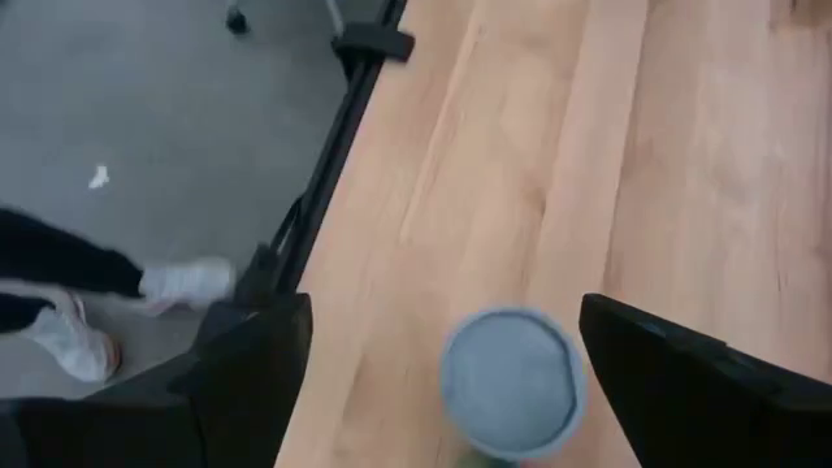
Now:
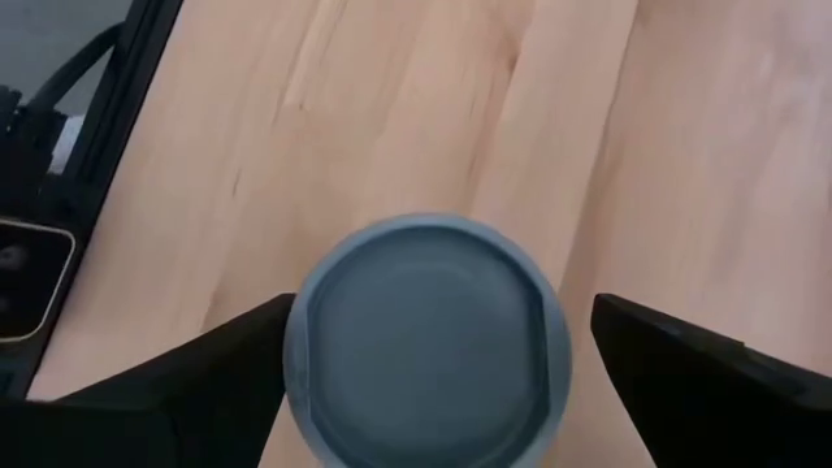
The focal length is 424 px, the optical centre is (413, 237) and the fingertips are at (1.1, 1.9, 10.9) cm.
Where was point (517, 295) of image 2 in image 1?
[556, 344]
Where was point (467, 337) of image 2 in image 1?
[531, 369]
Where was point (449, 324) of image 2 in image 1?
[521, 363]
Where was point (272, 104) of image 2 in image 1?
[392, 240]
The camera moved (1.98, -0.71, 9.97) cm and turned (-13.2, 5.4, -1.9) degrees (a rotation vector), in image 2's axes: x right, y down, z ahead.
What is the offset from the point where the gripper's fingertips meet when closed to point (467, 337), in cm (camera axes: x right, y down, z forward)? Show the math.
Same point in image 1: (531, 369)
Lens distortion: small
Without the rotation = (531, 369) rotated by (13.2, -5.4, 1.9) degrees = (482, 269)
Parallax in y = 269 - 337 = -68 px
Pixels from centre = 269 - 237 = 32 px
Depth = (focal length * move down - pixels from centre * move ahead) / parallax = (424 * (-0.71) - 32 * 9.97) / (-68) = (-301.04 - 319.04) / (-68) = -620.08 / (-68) = 9.1 cm
Right of the camera = (x - centre x) * depth / focal length = (467 - 413) * 9.1 / 424 = 1.2 cm
Down from the camera = (y - centre y) * depth / focal length = (337 - 237) * 9.1 / 424 = 2.1 cm
Offset = (right, down, depth) - fingertips = (1.2, 2.1, 9.1) - (1.1, 1.9, 10.9) = (0.1, 0.2, -1.8) cm
Between the fingers? yes
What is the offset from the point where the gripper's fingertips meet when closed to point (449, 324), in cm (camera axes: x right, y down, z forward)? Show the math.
Same point in image 1: (521, 363)
Lens distortion: small
Without the rotation = (521, 363) rotated by (13.2, -5.4, 1.9) degrees = (473, 263)
Parallax in y = 263 - 324 = -61 px
Pixels from centre = 263 - 237 = 26 px
Depth = (focal length * move down - pixels from centre * move ahead) / parallax = (424 * (-0.71) - 26 * 9.97) / (-61) = (-301.04 - 259.22) / (-61) = -560.26 / (-61) = 9.2 cm
Right of the camera = (x - centre x) * depth / focal length = (449 - 413) * 9.2 / 424 = 0.8 cm
Down from the camera = (y - centre y) * depth / focal length = (324 - 237) * 9.2 / 424 = 1.9 cm
Offset = (right, down, depth) - fingertips = (0.8, 1.9, 9.2) - (1.1, 1.9, 10.9) = (-0.3, 0.0, -1.7) cm
Between the fingers? yes
